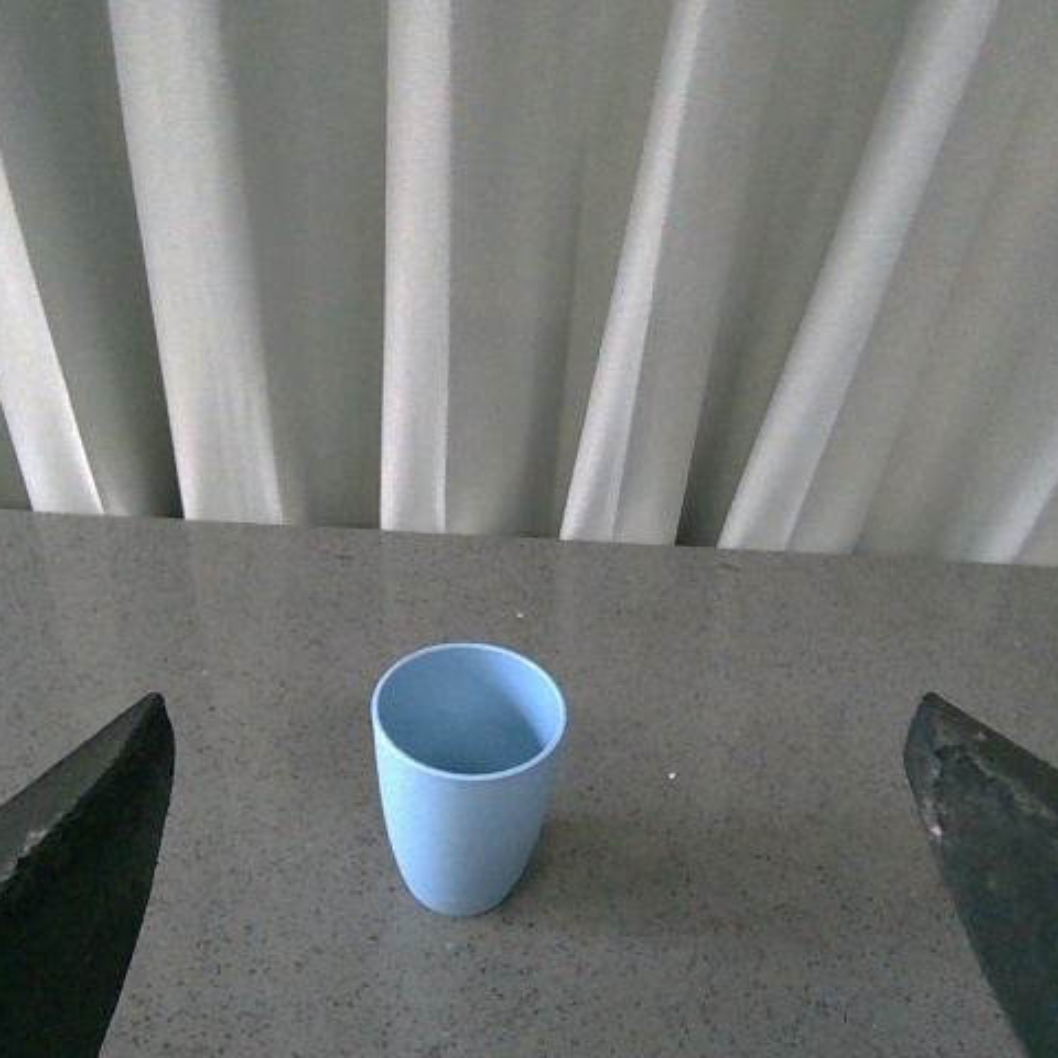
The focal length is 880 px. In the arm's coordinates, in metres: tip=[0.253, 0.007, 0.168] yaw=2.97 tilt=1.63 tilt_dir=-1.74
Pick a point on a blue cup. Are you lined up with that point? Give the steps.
Blue cup: at (466, 779)
Going straight down, the gripper lands: below the image
Offset right in the image ≈ 0.002 m
Offset up in the image ≈ 0.169 m
Image right, in the arm's axes = (cos(yaw), sin(yaw)) = (cos(2.97), sin(2.97)) = (-0.985, 0.171)
Image up, in the arm's axes = (-sin(yaw), cos(yaw)) = (-0.171, -0.985)
Move = offset right · image right + offset up · image up = 0.002 · (-0.985, 0.171) + 0.169 · (-0.171, -0.985) = (-0.031, -0.166) m
New position = tip + move = (0.253, 0.007) + (-0.031, -0.166) = (0.222, -0.159) m
Distance to move = √((-0.031)² + (-0.166)²) = 0.169 m
Lined up (within 0.02 m)? 0.169 ≥ 0.02, so no
